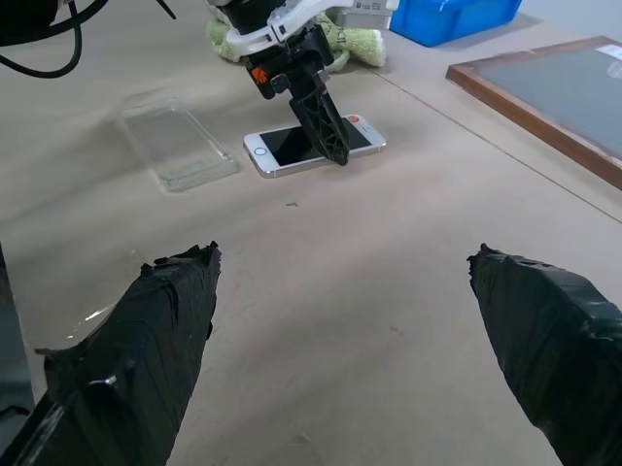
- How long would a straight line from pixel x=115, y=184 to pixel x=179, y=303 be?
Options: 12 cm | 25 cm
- 25 cm
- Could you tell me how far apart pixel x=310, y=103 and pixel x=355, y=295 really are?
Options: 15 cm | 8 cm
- 15 cm
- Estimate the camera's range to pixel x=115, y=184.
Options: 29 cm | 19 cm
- 29 cm
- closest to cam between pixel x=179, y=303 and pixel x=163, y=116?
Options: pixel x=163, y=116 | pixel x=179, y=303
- pixel x=179, y=303
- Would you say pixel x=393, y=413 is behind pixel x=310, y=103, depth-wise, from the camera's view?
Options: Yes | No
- No
